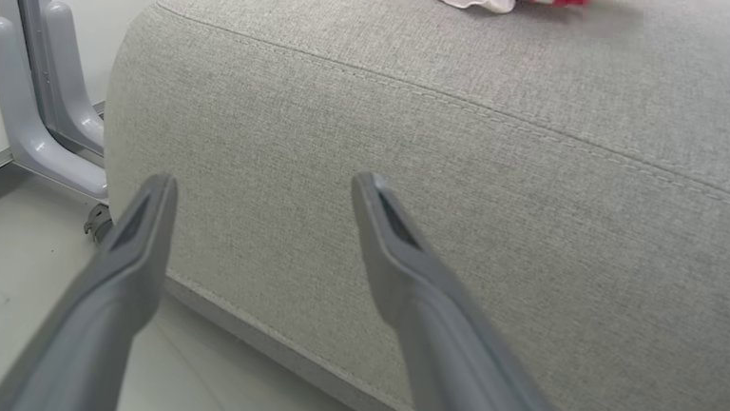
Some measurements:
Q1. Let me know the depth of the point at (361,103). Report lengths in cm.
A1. Depth: 25.9 cm.

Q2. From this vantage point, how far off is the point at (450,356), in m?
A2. Its depth is about 0.068 m.

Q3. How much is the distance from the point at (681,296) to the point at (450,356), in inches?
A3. Roughly 8.4 in.

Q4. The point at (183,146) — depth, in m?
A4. 0.305 m or so.

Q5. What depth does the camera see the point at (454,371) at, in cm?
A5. The camera is 6.7 cm from the point at (454,371).

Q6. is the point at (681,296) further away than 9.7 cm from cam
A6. yes

